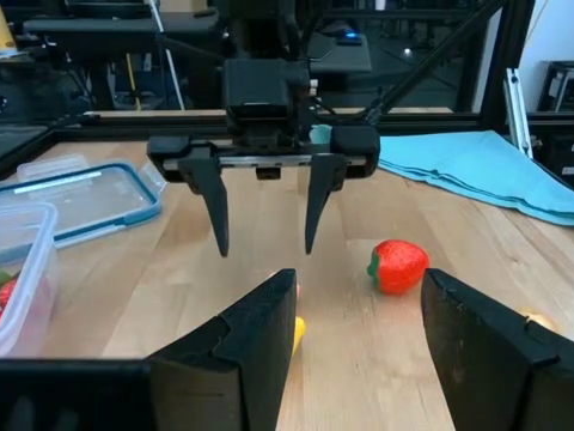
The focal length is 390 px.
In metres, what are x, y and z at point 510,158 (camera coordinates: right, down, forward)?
(0.321, -0.082, 0.527)

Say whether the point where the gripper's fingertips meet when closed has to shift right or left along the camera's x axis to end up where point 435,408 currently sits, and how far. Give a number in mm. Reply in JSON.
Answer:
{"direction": "right", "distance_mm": 71}

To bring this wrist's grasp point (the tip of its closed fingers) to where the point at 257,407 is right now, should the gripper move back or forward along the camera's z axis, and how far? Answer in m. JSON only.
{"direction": "back", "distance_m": 0.038}

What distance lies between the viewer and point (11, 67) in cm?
175.4

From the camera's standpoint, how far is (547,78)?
9.941 ft

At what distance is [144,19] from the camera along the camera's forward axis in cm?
95.8

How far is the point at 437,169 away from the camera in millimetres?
506

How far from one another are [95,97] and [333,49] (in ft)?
5.42

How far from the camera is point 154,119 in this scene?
0.71 metres

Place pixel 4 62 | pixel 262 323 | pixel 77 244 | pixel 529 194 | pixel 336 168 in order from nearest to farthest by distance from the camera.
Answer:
1. pixel 262 323
2. pixel 336 168
3. pixel 77 244
4. pixel 529 194
5. pixel 4 62

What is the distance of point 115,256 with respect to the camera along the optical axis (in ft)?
1.26

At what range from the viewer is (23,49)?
1.80m

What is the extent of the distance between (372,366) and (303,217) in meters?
0.20

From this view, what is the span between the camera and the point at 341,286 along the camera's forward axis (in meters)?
0.33

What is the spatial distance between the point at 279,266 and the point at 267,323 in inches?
11.27

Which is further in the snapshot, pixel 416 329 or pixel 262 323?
pixel 416 329

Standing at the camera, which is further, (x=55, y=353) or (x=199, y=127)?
(x=199, y=127)

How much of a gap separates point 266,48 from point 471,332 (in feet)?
0.97

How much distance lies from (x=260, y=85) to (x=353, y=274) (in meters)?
0.18

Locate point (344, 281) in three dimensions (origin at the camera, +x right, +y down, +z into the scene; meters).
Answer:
(0.051, 0.058, 0.335)

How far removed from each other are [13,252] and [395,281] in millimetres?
346

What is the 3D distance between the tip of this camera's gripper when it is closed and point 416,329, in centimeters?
20.3

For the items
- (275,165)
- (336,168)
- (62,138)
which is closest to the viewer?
(336,168)

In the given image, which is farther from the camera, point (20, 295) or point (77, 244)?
point (77, 244)

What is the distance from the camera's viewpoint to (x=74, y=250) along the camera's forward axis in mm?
394

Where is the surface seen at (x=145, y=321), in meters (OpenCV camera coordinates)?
(-0.107, 0.081, 0.307)

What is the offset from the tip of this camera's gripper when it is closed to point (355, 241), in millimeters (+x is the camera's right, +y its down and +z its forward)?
(49, 6, 280)
